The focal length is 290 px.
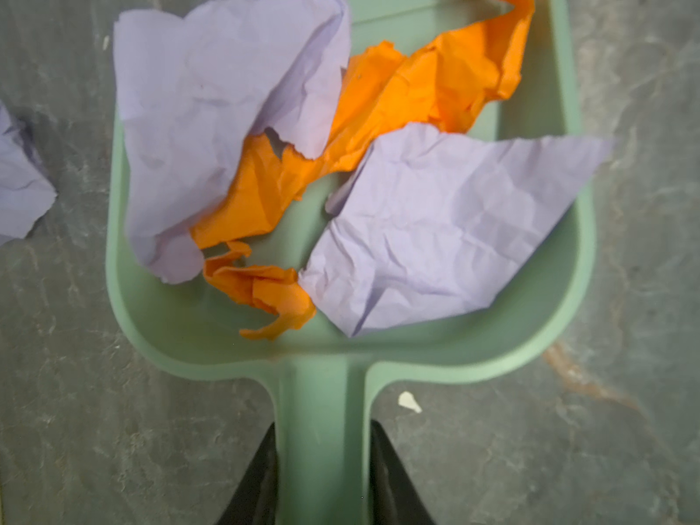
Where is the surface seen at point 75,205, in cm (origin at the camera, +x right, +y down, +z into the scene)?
(-14.0, -2.7, 13.9)

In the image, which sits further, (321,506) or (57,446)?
(57,446)

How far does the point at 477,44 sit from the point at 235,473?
0.659ft

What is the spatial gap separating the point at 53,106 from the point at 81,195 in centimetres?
4.0

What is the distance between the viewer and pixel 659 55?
10.0 cm

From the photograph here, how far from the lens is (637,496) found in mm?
122

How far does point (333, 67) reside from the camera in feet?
0.342

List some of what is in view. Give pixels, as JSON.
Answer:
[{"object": "dustpan", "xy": [319, 363]}]

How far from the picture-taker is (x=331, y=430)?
0.076 m

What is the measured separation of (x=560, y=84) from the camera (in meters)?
0.085

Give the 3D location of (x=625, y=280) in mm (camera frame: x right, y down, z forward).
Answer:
(95, 6, 111)

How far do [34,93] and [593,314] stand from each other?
0.261 meters

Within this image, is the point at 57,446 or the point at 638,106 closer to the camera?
the point at 638,106

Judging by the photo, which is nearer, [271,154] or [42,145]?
[271,154]

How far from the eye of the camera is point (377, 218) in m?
0.106

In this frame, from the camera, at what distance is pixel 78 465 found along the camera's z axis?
0.168 m

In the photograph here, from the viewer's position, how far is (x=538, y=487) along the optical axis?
127 millimetres

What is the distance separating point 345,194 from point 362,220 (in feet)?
0.038
